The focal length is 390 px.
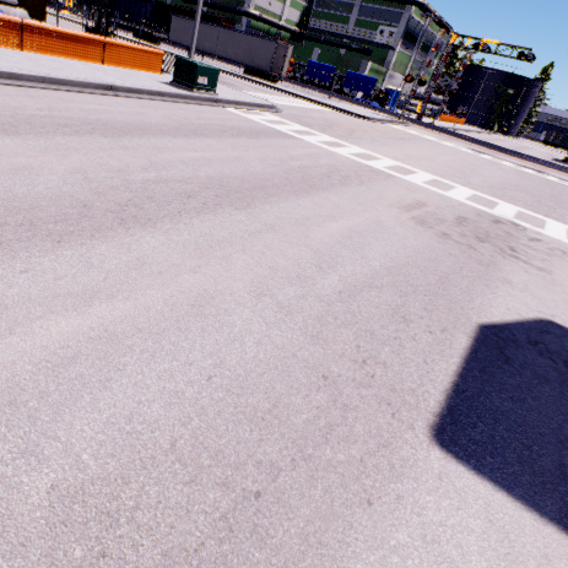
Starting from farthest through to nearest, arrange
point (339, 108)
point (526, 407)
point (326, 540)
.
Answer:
point (339, 108)
point (526, 407)
point (326, 540)

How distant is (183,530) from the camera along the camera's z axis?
215 centimetres

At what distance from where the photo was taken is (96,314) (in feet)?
10.8

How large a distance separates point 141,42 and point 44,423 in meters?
48.1

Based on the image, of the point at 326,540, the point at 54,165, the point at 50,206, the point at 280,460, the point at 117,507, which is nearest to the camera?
the point at 117,507

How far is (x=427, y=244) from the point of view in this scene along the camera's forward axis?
7.62 meters

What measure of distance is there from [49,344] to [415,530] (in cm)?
280

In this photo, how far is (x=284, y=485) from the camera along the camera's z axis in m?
2.57

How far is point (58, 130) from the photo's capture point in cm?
721

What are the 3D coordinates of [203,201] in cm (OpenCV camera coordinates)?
(-134, -135, 621)

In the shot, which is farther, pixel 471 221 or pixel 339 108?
pixel 339 108

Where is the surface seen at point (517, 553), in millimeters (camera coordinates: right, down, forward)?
(1435, 1673, 2726)

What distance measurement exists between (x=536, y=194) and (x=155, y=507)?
2056 cm

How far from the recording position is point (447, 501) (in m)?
2.88

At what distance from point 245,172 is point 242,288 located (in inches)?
187

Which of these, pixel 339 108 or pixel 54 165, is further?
pixel 339 108

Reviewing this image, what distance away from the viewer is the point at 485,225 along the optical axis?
10325 mm

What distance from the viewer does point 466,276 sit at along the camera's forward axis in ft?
22.1

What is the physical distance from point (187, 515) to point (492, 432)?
8.89 ft

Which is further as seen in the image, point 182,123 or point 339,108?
point 339,108

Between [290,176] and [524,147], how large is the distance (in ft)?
223

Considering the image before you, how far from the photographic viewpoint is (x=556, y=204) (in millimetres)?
17167

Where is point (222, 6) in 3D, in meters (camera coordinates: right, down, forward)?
(-8.72, -39.06, 52.13)
